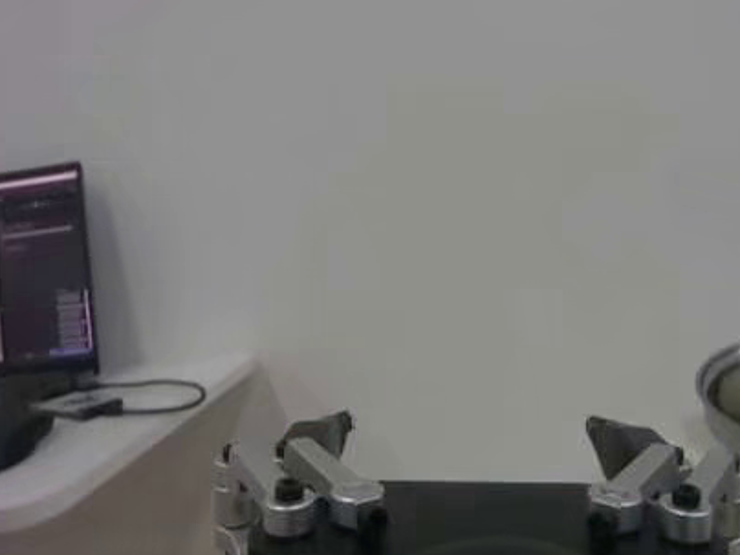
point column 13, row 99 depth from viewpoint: 80.7 cm
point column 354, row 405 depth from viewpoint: 74.0 cm
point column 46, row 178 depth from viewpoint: 77.6 cm
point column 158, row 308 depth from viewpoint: 78.7 cm
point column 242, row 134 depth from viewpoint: 73.9 cm
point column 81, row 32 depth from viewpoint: 77.7 cm
